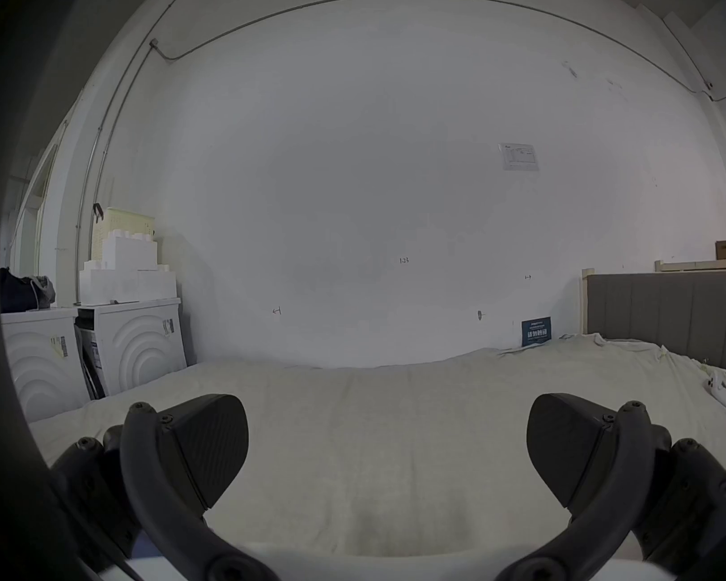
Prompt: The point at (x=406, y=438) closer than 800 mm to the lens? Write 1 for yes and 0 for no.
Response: 1

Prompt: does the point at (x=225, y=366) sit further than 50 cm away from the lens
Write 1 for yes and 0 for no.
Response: 1

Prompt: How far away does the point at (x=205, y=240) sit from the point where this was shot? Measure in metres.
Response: 1.288 m

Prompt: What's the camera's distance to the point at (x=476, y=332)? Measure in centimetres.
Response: 111.2 cm

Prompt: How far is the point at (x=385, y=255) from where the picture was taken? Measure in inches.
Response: 45.4 in

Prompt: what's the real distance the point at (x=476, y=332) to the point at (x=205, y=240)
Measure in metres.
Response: 1.540 m

